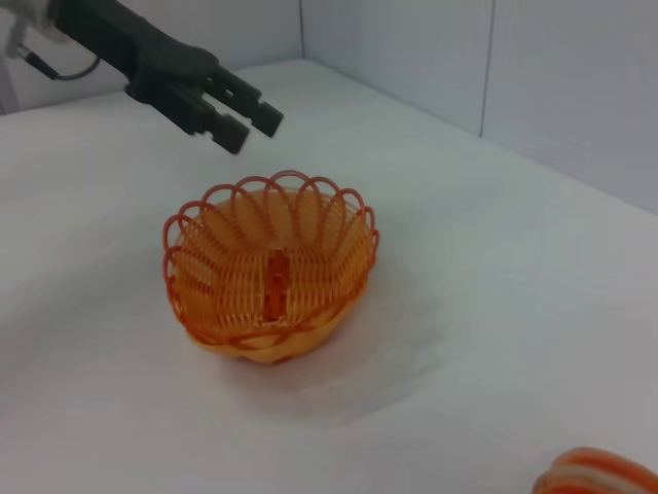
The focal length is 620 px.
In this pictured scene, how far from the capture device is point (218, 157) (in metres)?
0.603

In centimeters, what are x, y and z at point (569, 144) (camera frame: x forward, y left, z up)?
(51.9, -19.3, 8.6)

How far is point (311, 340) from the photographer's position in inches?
13.02

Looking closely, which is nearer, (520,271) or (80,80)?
(520,271)

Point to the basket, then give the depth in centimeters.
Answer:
(270, 339), 30.4 centimeters

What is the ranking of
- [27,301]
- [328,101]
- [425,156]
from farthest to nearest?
[328,101], [425,156], [27,301]

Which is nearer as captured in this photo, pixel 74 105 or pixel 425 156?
pixel 425 156

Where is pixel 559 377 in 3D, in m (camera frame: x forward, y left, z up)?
(0.333, -0.119, -0.068)

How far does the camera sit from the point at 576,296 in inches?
15.39

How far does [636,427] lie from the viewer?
30.2 centimetres

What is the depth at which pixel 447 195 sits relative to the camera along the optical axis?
0.515 meters

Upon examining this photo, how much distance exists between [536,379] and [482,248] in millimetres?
130

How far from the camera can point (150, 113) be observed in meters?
0.717

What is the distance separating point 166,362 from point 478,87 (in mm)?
393

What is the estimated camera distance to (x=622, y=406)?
314mm

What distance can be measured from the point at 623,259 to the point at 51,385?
365mm

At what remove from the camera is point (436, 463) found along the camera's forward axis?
0.289 meters

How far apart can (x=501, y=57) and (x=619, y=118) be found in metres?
0.126
